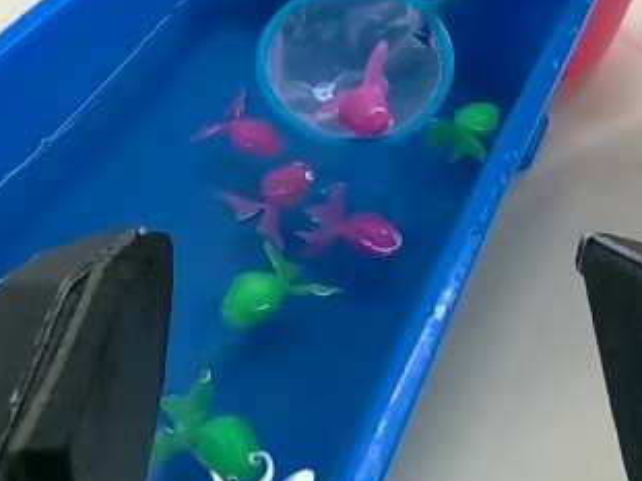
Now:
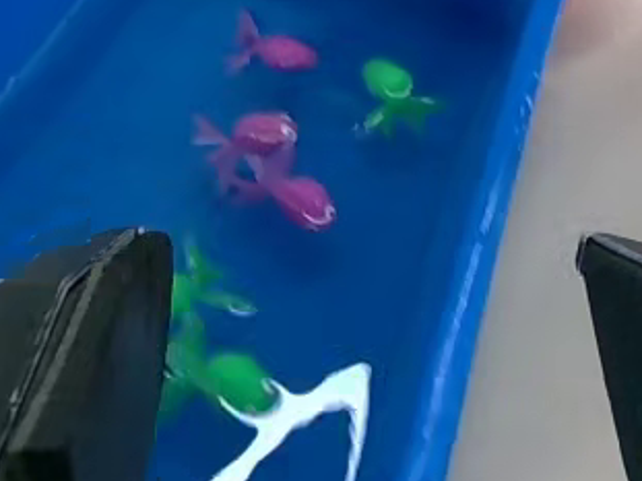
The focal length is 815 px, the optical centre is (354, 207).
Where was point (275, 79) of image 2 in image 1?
[293, 142]
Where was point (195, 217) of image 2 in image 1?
[198, 273]
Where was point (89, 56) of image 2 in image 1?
[126, 116]
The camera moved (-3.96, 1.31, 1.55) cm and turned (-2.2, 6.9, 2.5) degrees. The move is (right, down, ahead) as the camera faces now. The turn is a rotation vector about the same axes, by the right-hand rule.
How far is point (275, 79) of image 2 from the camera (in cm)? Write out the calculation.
Same point in image 1: (293, 142)
Lens distortion: small
Without the rotation = (293, 142) rotated by (2.2, -6.9, -2.5) degrees = (189, 114)
Shift in x = 189 - 275 = -86 px
Pixels from centre = 189 - 354 = -165 px
Depth = (focal length * move right - pixels from centre * move ahead) / shift = (815 * (-3.96) - (-165) * 1.55) / (-86) = (-3227.4 - (-255.75)) / (-86) = -2971.65 / (-86) = 34.6 cm
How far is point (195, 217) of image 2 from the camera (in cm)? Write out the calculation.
Same point in image 1: (198, 273)
Lens distortion: small
Without the rotation = (198, 273) rotated by (2.2, -6.9, -2.5) degrees = (96, 252)
Shift in x = 96 - 195 = -99 px
Pixels from centre = 96 - 354 = -258 px
Depth = (focal length * move right - pixels from centre * move ahead) / shift = (815 * (-3.96) - (-258) * 1.55) / (-99) = (-3227.4 - (-399.9)) / (-99) = -2827.5 / (-99) = 28.6 cm
